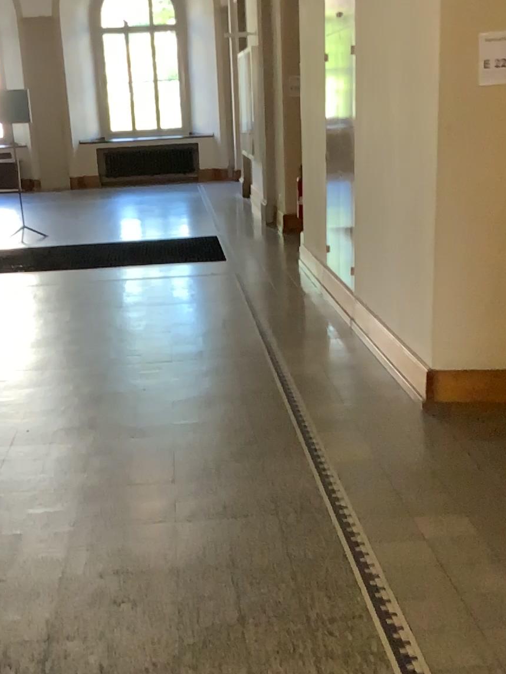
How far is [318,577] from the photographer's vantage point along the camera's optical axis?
3.15m

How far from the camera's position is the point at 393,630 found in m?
2.79

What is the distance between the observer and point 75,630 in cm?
285

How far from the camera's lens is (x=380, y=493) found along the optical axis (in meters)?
3.79

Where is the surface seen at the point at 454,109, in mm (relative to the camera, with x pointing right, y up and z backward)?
(920, 1033, -4438)

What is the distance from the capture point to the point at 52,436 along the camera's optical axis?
15.0 feet

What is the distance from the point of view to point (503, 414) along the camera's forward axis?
461 centimetres

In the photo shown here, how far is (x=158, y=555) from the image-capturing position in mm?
3338

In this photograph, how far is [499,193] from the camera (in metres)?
4.49

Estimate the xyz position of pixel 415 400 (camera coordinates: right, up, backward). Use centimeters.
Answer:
(83, -33, -485)

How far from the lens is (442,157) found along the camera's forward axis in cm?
449

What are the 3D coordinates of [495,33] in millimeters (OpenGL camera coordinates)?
(1067, 1332, -4335)
